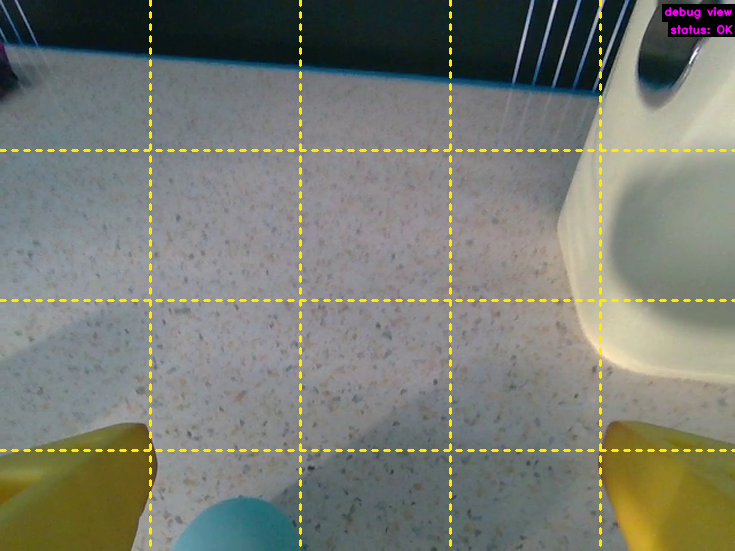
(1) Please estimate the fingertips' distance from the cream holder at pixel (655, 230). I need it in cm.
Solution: Approximately 13.4 cm
